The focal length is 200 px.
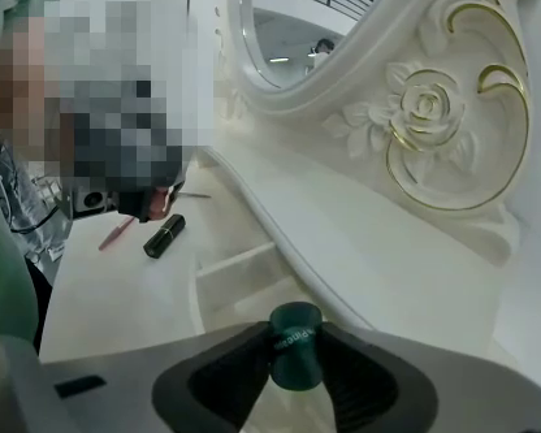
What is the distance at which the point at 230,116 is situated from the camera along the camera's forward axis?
0.50 metres

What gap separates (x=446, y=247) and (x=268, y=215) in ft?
0.54

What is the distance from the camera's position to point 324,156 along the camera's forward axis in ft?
0.85

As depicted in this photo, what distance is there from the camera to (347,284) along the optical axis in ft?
0.39

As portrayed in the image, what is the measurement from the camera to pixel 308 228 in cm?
16.6

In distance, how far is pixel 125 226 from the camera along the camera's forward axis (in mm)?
293

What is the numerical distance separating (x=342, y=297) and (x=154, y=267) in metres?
0.21

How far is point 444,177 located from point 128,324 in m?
0.32

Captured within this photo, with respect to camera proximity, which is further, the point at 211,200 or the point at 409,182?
the point at 211,200

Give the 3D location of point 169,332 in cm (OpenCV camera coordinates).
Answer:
(-9.0, 9.7, 14.7)

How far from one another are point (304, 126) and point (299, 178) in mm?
92

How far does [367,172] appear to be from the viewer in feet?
0.67

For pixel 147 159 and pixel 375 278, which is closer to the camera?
pixel 147 159

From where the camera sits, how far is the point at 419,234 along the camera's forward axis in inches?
5.74

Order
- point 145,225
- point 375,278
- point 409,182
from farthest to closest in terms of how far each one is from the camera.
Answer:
point 145,225, point 409,182, point 375,278

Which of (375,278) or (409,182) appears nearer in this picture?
(375,278)

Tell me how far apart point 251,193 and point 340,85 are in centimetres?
15.6

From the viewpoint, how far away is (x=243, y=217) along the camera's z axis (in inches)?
11.16

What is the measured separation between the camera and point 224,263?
15.0cm

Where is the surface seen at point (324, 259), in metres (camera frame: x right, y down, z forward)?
(0.039, 0.031, 0.137)

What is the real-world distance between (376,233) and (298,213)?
7.3cm

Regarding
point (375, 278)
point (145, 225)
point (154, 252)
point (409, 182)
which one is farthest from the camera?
point (145, 225)

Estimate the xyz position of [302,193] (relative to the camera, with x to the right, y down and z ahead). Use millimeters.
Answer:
(35, -26, 213)
